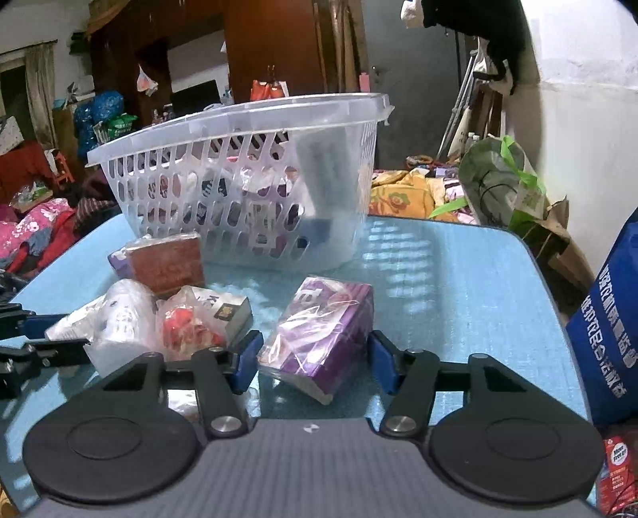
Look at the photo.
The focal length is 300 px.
Pick down or up: on screen, which way is the basket at [271, 180] from the purple block at [322, 331]?
[A] down
[B] up
[B]
Is the basket at [271, 180] farther from the camera or closer to it than the purple block at [322, 331]?
[A] closer
[B] farther
[B]
Is the purple block at [322, 331] narrow enough to fit between gripper fingers that open to 5.7 cm?
[A] Yes
[B] No
[A]
